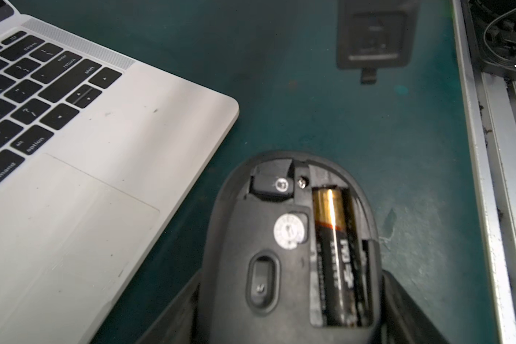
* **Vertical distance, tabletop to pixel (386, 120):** 0 millimetres
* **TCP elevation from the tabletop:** 37 millimetres
